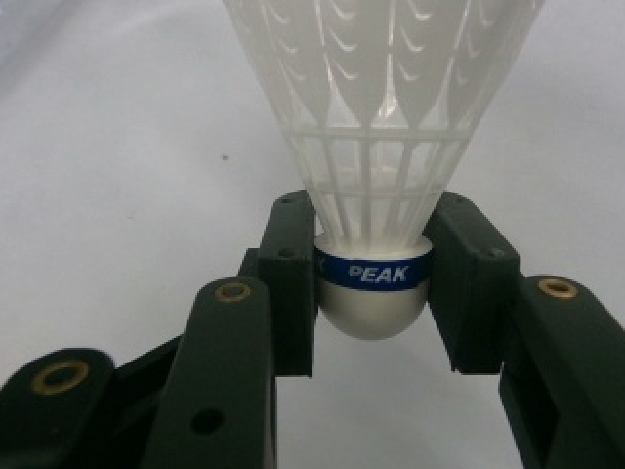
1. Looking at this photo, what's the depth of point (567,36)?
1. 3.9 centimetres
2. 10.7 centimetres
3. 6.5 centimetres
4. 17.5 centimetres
4
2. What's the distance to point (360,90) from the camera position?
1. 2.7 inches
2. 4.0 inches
1
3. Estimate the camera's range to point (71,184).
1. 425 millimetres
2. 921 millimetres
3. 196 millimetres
3
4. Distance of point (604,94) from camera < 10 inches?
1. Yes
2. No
1
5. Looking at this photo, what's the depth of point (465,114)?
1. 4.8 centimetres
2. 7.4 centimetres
2
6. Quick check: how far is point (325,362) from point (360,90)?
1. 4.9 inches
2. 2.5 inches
1
